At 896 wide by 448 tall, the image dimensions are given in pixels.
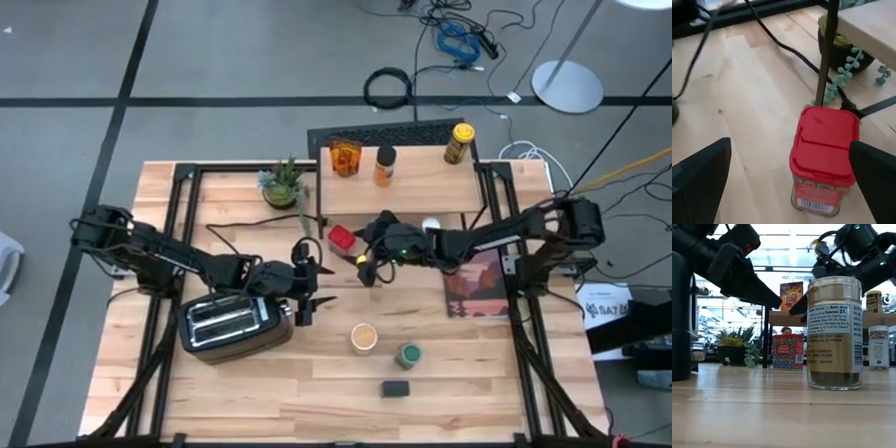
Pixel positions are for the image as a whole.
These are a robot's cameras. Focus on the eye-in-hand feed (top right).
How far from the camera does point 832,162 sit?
0.459ft

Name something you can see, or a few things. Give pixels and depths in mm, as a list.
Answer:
- red tin (822, 158): 143 mm

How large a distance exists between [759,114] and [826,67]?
0.13 m

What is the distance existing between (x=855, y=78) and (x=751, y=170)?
0.705 ft

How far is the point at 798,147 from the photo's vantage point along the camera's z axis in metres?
0.15

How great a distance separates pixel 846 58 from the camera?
296 millimetres

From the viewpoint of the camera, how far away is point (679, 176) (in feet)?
0.20

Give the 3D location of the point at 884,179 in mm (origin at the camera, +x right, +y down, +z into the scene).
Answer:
(39, 26, 81)

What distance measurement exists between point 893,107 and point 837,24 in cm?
18.1

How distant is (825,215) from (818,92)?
0.12 m

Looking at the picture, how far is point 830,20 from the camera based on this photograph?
151 millimetres

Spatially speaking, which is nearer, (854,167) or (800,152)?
(854,167)

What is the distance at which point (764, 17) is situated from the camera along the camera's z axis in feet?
1.63

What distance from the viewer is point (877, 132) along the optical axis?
0.833ft

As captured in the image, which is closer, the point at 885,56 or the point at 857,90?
the point at 885,56

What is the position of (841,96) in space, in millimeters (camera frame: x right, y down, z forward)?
(81, -22, 292)

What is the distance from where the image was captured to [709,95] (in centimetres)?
31.3

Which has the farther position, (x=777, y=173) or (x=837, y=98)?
(x=837, y=98)
